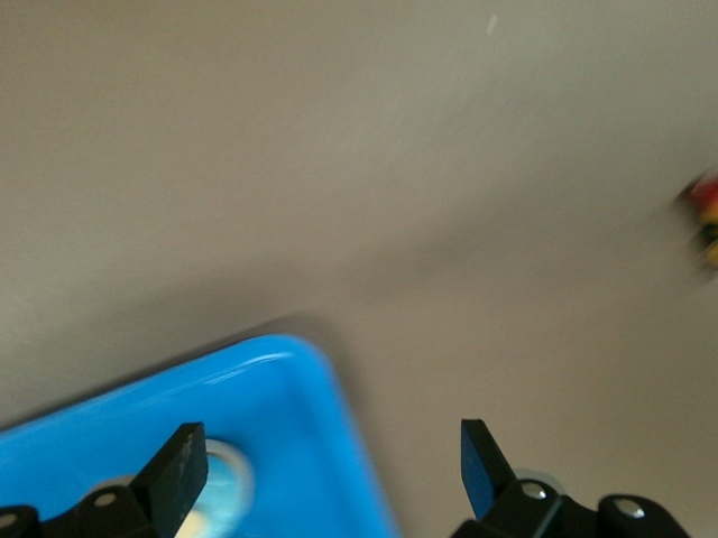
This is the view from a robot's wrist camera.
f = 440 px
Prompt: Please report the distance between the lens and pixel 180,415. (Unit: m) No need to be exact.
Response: Close to 0.29m.

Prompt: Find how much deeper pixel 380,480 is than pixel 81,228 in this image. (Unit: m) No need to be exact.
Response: About 0.06m further away.

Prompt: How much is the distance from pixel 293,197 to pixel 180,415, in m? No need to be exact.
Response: The distance is about 0.16m.

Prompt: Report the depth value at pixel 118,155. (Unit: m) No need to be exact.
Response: That's 0.26m.

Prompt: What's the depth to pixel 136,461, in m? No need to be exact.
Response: Depth: 0.29m.

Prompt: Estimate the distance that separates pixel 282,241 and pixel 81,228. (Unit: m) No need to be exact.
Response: It comes to 0.12m.

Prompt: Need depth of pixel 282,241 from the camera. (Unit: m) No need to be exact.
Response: Somewhere near 0.29m.

